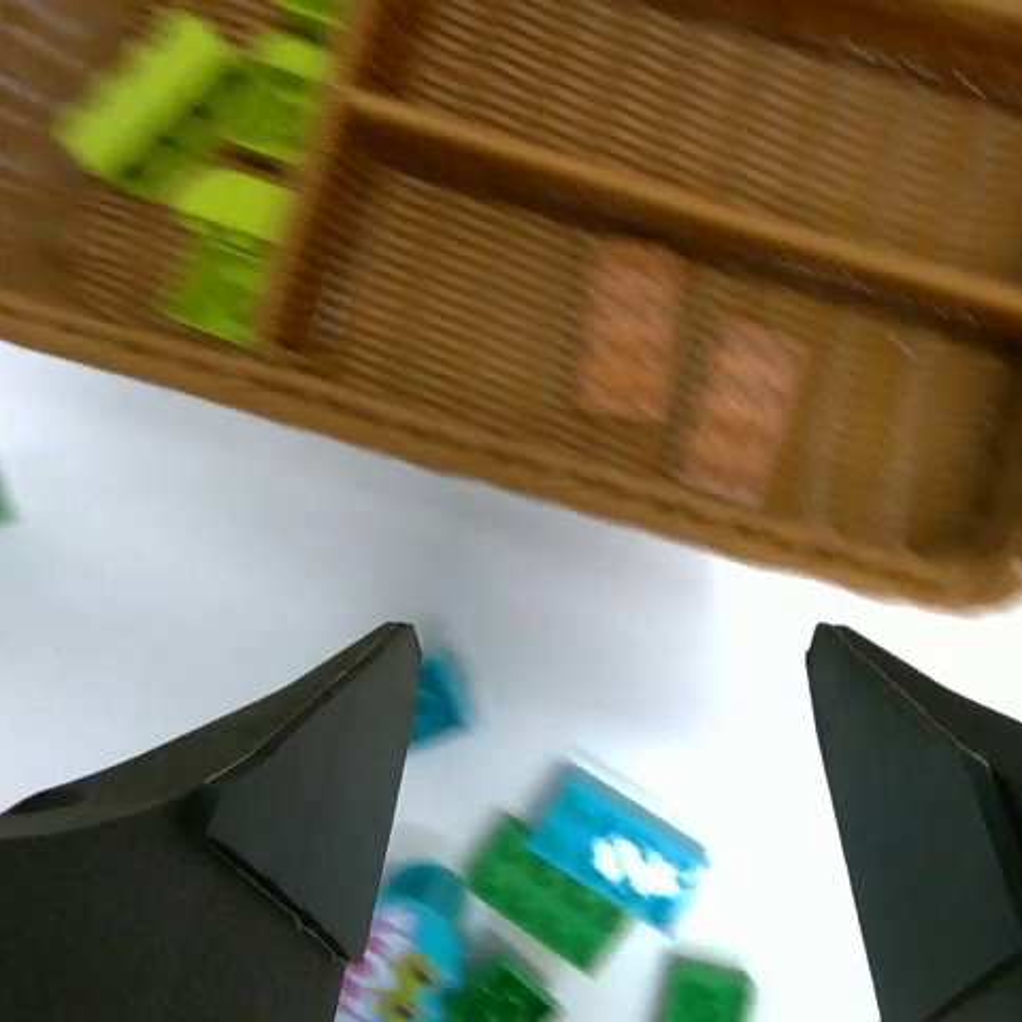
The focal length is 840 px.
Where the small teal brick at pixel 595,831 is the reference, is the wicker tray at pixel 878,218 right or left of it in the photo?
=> right
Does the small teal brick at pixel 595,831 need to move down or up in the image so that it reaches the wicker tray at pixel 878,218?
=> up
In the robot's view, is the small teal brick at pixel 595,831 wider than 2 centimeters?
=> Yes.
